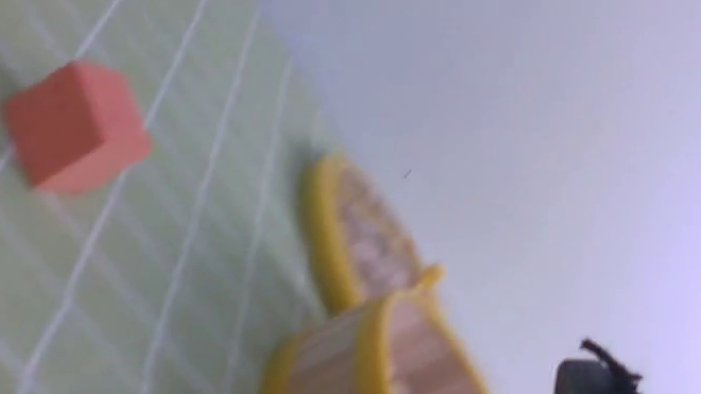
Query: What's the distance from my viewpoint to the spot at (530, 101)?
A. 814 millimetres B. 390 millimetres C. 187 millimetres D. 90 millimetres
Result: A
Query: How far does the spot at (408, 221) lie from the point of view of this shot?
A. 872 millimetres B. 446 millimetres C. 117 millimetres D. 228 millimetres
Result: A
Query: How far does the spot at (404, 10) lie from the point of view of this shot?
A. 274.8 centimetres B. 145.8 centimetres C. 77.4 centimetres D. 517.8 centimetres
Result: C
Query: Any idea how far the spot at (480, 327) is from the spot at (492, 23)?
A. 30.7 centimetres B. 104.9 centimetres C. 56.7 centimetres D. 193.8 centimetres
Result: A
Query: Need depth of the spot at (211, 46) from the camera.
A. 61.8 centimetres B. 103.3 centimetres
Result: A
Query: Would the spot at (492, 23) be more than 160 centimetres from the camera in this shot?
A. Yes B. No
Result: B
